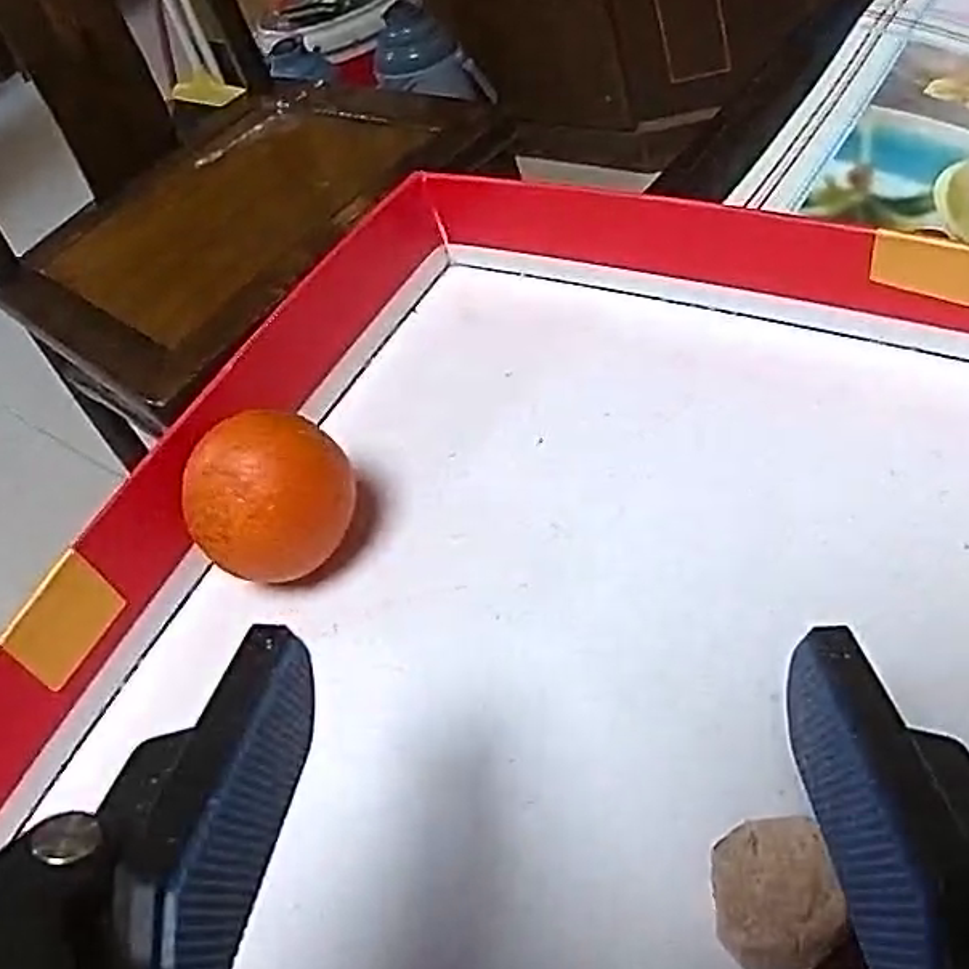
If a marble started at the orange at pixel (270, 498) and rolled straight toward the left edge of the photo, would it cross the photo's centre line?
No.

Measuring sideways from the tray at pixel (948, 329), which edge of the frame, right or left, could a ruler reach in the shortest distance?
Right.

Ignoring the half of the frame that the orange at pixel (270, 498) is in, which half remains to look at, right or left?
Right.

